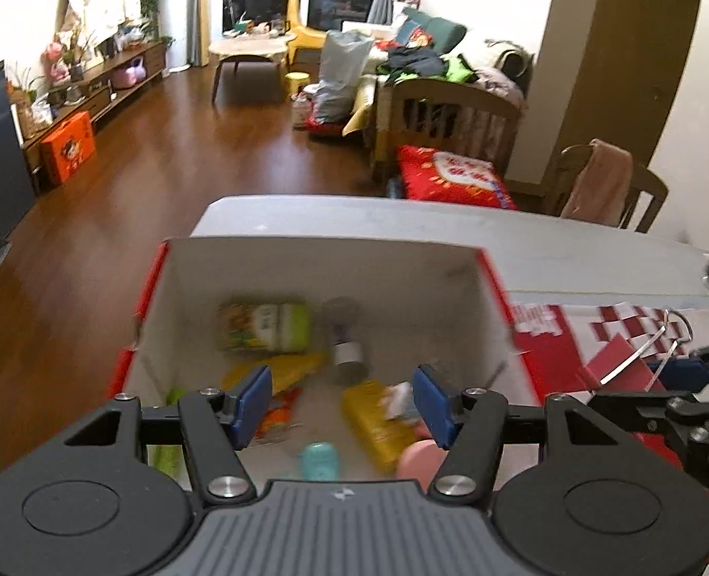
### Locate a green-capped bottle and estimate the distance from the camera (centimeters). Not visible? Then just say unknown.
[266, 327], 33 centimetres

